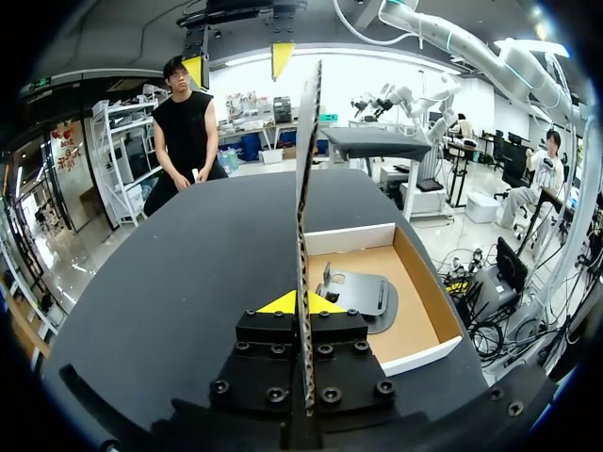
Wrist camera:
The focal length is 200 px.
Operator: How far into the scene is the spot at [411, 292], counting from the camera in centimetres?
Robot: It's 20.7 cm away.
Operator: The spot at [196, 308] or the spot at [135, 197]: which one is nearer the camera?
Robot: The spot at [196, 308].
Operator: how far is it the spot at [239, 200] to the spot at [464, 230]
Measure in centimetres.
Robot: 201.7 cm
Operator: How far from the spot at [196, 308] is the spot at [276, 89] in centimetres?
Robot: Best guess: 497.0 cm.
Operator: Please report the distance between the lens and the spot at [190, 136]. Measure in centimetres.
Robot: That's 106.3 cm.
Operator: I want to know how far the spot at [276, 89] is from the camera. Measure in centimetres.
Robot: Roughly 395.7 cm from the viewpoint.
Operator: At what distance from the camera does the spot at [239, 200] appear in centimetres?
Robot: Somewhere near 50.0 cm.
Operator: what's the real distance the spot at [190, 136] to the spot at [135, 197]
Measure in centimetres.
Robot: It comes to 201.9 cm.
